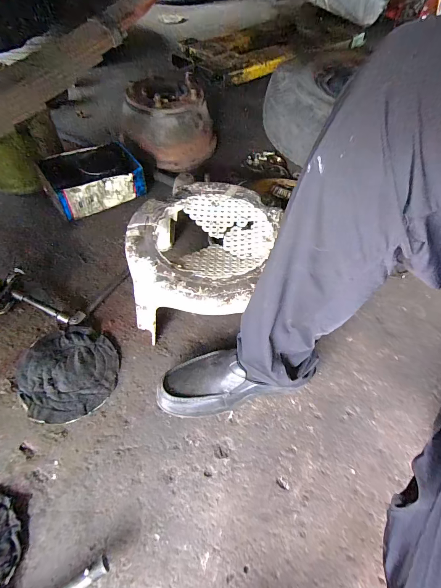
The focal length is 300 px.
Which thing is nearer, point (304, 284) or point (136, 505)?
point (304, 284)

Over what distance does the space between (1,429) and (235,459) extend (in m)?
0.417

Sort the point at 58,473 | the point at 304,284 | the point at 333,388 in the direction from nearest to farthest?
1. the point at 304,284
2. the point at 58,473
3. the point at 333,388

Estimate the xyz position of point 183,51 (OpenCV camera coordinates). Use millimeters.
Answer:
(-174, -1133, 1400)

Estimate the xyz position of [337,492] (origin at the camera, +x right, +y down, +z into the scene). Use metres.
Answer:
(0.199, 0.338, 0.509)

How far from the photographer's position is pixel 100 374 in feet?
1.940

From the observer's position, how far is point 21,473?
0.494 metres

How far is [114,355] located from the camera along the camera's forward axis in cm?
62.3

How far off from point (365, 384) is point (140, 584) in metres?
0.515

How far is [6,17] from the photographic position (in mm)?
665

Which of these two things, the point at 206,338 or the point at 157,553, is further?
the point at 206,338

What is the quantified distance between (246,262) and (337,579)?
505mm

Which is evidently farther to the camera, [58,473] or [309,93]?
[309,93]

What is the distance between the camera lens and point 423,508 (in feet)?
0.960

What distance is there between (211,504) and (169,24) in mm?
2701

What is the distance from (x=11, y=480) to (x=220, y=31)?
2839 millimetres

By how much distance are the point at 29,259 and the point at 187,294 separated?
1.669ft

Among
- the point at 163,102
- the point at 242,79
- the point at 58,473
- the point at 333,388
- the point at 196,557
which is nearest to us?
the point at 196,557

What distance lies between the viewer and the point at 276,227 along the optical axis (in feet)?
1.946

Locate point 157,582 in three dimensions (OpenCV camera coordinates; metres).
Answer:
(-0.091, 0.414, 0.431)

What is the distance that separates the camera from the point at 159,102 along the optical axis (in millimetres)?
880

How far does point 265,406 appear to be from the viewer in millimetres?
585

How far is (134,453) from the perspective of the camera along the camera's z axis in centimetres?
52.3
